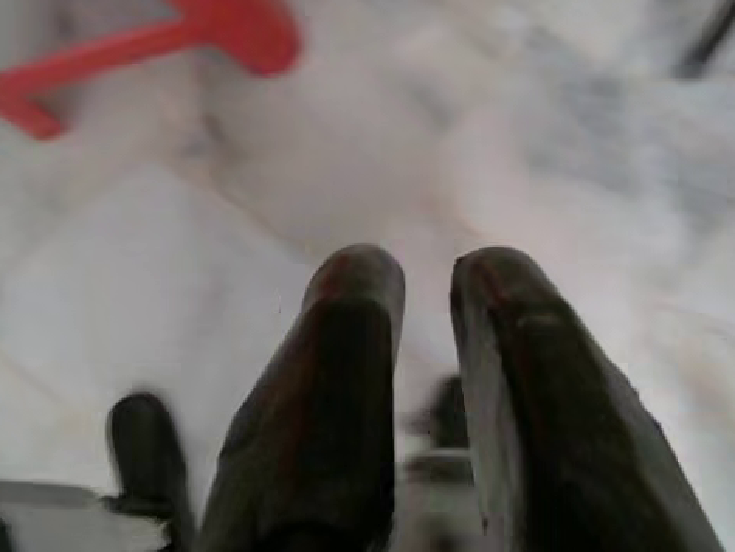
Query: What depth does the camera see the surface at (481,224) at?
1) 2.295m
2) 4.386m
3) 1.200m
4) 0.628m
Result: 4
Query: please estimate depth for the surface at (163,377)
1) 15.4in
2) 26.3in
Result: 2
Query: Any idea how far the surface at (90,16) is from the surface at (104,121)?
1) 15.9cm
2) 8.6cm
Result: 1
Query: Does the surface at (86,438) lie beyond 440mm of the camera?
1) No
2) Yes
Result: 2
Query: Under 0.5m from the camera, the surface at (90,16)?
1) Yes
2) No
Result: 2
